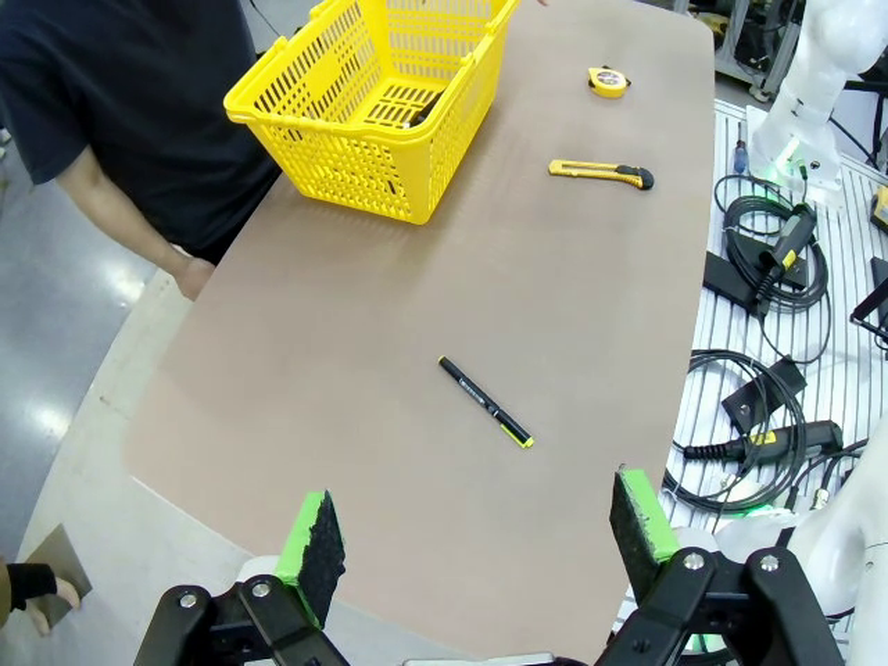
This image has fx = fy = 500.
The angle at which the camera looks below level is 64°.
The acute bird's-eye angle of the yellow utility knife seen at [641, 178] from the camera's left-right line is 13°.
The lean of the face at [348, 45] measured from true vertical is 6°.
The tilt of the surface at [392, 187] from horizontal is 81°.
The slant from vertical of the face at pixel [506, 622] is 90°.
